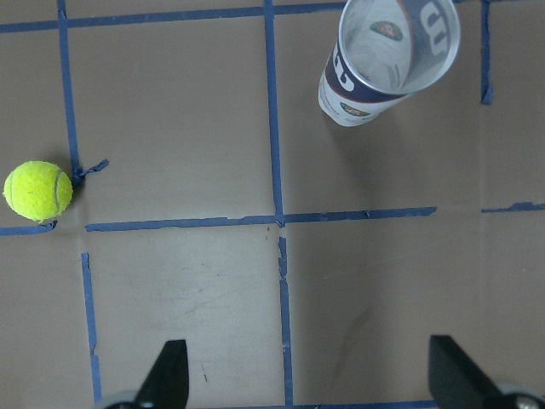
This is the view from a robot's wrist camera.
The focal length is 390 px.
the point at (461, 125) camera range (centimeters)	46
sensor-to-point at (66, 55) distance (centimeters)	46
the point at (48, 121) depth estimate (centimeters)	47
camera depth of the point at (306, 56) (centimeters)	45
3D distance between the point at (270, 157) and the point at (56, 158) (centimeters)	26
depth of the point at (87, 356) (centimeters)	49
the point at (56, 158) depth (from camera) (centimeters)	47
